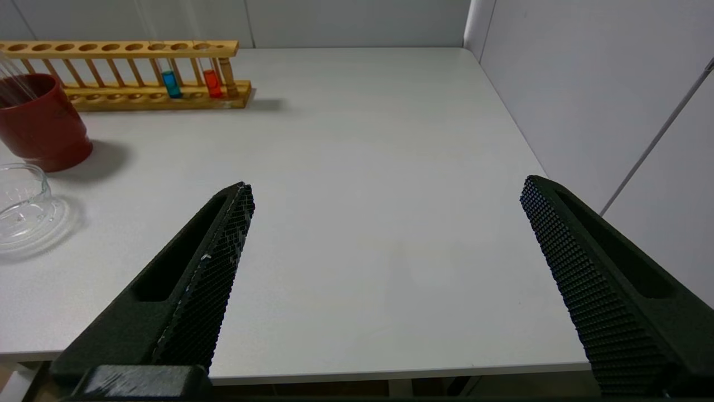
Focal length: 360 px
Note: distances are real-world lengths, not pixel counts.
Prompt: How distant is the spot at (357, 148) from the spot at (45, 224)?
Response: 13.8 inches

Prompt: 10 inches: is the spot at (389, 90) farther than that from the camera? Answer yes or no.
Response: Yes

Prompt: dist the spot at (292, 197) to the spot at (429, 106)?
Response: 10.7 inches

